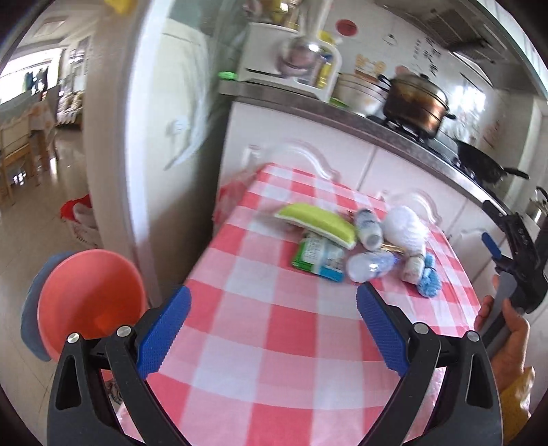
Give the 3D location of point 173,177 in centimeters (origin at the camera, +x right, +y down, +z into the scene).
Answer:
(-27.4, -13.2, 50.7)

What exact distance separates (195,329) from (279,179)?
380 millimetres

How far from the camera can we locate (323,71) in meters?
0.41

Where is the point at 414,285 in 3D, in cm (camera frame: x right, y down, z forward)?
(24.3, 10.2, 29.9)

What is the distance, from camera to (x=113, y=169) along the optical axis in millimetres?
292

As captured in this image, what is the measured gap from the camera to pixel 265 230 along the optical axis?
0.32 metres

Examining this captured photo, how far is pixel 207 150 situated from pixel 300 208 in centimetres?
46.2

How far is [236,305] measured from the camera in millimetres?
210

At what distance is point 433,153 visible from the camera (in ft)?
1.43

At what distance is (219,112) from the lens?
0.59m

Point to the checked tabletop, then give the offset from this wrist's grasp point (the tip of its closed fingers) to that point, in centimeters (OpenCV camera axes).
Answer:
[274, 342], offset (-0.1, 8.0, 5.6)

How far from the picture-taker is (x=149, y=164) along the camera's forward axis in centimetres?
38.4

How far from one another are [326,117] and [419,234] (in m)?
0.34

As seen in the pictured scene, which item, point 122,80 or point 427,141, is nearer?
point 122,80

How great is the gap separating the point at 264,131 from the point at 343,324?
486 millimetres

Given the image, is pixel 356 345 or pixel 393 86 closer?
pixel 356 345

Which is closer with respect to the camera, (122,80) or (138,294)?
(122,80)

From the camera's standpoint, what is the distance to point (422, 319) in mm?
241
